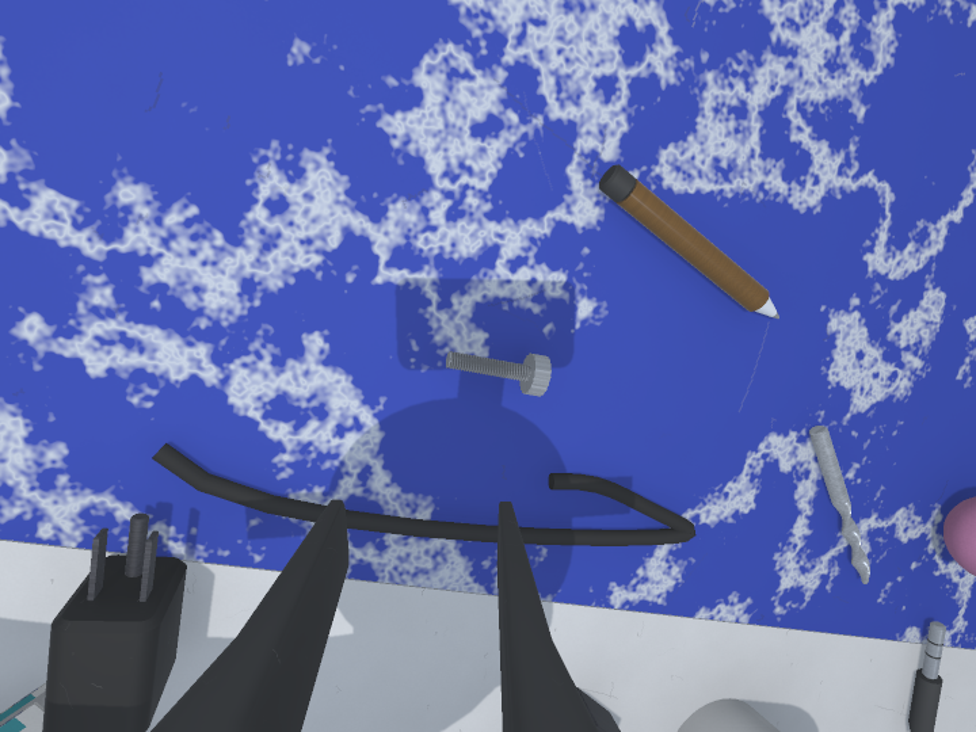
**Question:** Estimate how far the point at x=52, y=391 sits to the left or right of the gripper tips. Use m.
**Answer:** left: 0.116 metres

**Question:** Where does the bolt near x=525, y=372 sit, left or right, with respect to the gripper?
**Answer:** right

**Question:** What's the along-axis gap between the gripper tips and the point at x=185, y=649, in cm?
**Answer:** 5.7 centimetres

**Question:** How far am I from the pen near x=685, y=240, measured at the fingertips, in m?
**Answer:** 0.144 metres

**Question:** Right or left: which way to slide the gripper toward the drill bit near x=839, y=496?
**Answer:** right

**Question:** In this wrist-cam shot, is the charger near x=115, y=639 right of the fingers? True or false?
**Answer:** false

